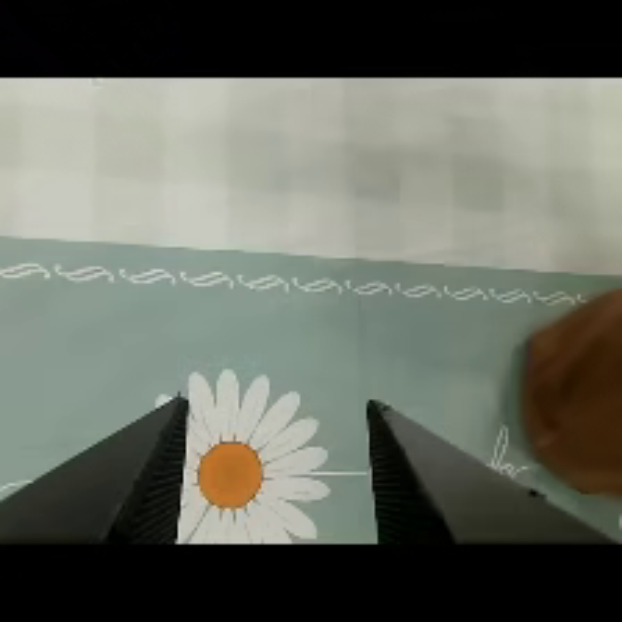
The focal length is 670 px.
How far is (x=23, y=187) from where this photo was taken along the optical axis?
373mm

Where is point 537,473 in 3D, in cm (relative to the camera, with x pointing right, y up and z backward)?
(16.5, -10.1, -44.4)

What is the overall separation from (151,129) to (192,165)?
0.106ft

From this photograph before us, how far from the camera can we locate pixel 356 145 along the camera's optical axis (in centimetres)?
43.8

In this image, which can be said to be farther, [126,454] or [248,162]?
[248,162]

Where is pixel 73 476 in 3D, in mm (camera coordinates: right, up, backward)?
(-28, -20, -86)

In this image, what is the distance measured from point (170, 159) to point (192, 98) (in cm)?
4.3

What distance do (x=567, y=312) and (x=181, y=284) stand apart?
27.1cm

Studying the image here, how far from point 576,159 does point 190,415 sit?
0.336 m

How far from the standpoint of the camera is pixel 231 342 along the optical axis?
15.57 inches

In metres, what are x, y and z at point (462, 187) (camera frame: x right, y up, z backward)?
(0.119, 0.093, -0.458)

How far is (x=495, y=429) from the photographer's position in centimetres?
43.9

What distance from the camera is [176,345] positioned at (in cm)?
38.5

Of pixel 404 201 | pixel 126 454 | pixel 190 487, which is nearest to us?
pixel 126 454

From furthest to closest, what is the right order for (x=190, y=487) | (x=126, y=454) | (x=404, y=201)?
(x=404, y=201), (x=190, y=487), (x=126, y=454)

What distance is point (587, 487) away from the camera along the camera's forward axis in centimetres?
43.7

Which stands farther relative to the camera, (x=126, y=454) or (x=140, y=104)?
(x=140, y=104)

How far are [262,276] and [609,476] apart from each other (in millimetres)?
252

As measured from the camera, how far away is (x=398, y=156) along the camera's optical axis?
17.59 inches

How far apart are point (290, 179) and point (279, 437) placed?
161mm

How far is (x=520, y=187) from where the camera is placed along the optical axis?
47.2 cm

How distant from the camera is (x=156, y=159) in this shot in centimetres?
39.7

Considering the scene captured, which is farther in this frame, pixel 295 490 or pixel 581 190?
pixel 581 190
